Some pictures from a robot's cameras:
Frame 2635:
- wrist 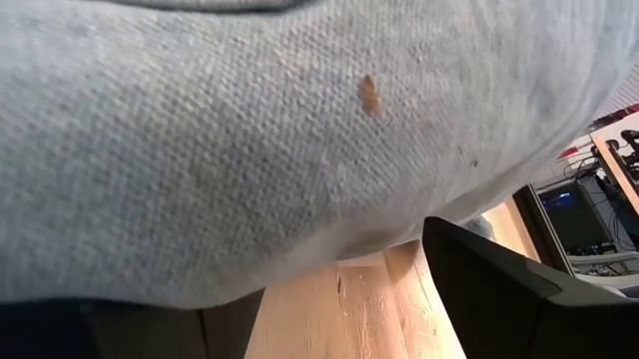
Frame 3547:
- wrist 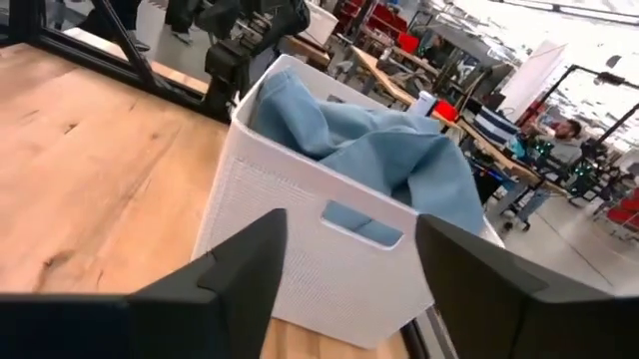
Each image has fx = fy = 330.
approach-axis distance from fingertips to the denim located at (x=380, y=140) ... 31 centimetres
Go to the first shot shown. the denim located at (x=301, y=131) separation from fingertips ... 6 centimetres
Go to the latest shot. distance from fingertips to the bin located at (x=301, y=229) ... 21 centimetres
